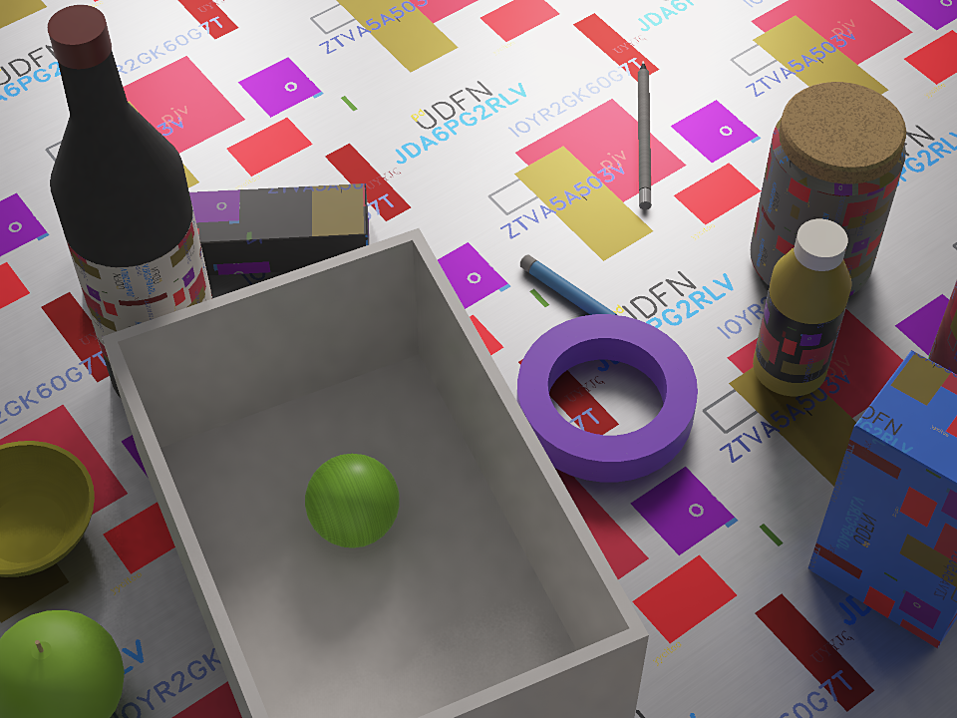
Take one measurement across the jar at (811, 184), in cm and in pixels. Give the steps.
True size ≈ 8.1 cm
Edge pixels: (765, 175), (892, 201)
Size in the image = √((892 − 765)² + (201 − 175)²) = 130 px
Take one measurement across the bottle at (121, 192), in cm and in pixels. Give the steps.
True size ≈ 7.4 cm
Edge pixels: (58, 213), (185, 173)
Size in the image = √((185 − 58)² + (213 − 173)²) = 133 px
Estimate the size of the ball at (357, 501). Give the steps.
True size ≈ 5.5 cm
Edge pixels: (305, 501), (399, 501)
Size in the image = 399 − 305 = 94 px
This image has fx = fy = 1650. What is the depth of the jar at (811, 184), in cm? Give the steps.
Distance from the camera = focal length × true size ÷ size in the image = 1650 × 8.1 ÷ 130 = 102.8 cm
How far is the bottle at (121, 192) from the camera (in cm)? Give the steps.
Distance from the camera = focal length × true size ÷ size in the image = 1650 × 7.4 ÷ 133 = 91.8 cm
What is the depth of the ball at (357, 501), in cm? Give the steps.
Distance from the camera = focal length × true size ÷ size in the image = 1650 × 5.5 ÷ 94 = 96.5 cm
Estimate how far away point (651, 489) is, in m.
1.04
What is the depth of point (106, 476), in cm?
104.3
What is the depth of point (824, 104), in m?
1.04
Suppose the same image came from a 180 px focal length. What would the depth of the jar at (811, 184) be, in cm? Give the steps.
Distance from the camera = focal length × true size ÷ size in the image = 180 × 8.1 ÷ 130 = 11.2 cm
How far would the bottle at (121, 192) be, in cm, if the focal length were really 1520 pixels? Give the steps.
Distance from the camera = focal length × true size ÷ size in the image = 1520 × 7.4 ÷ 133 = 84.6 cm
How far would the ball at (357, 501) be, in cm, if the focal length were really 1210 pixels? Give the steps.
Distance from the camera = focal length × true size ÷ size in the image = 1210 × 5.5 ÷ 94 = 70.8 cm
